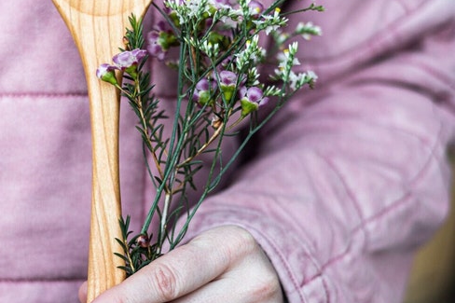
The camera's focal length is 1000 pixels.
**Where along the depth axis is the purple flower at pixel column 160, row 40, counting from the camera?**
46.5 centimeters

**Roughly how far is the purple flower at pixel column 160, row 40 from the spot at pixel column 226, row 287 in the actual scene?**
11.9 centimeters

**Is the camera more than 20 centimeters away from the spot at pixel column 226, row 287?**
Yes

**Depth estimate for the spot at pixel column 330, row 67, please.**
59.8 centimeters

